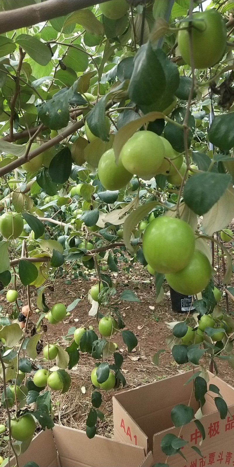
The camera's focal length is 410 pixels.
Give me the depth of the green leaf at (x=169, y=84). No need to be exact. 60 cm
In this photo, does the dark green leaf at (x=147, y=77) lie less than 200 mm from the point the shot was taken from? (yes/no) no
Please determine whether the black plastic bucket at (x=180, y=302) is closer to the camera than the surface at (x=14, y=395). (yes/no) no
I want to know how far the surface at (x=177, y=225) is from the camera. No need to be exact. 54 cm
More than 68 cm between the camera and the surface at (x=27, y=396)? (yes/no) yes
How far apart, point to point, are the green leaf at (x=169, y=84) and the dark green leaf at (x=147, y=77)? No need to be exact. 10 cm
